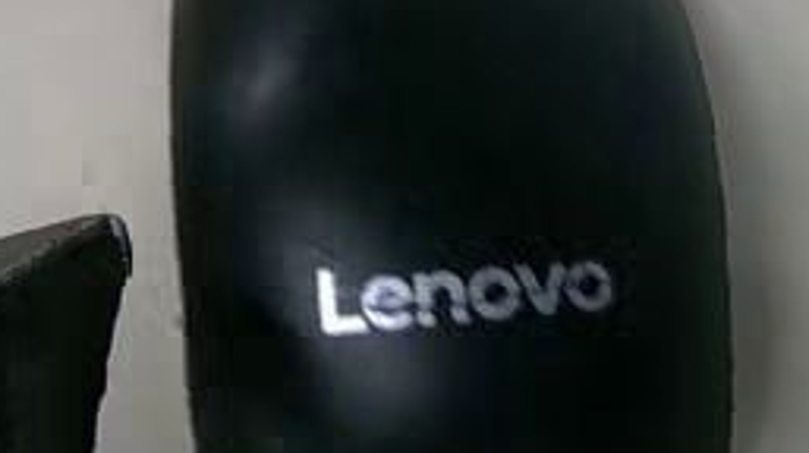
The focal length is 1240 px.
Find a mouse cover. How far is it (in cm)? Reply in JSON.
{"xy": [451, 344], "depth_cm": 10.5}
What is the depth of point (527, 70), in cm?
11.9
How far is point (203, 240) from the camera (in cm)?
11.6
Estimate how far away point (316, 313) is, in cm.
10.8
